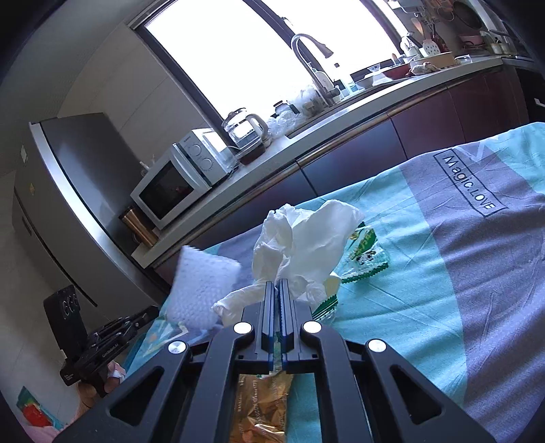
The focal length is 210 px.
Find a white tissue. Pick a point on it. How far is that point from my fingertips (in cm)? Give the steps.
Where the fingertips would meet: pixel (275, 293), depth ≈ 12.9 cm
White tissue: pixel (299, 246), depth ≈ 14.2 cm
Ahead = object depth − fingertip depth = 14.2 − 12.9 = 1.3 cm
Right of the fingertips ≈ 1.7 cm
Down from the fingertips ≈ -2.9 cm
Straight-line distance = √(ahead² + right² + down²) = √(1.3² + 1.7² + (-2.9)²) = 3.6 cm
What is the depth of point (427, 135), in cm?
51.2
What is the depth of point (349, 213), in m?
0.142
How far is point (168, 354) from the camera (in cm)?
6.0
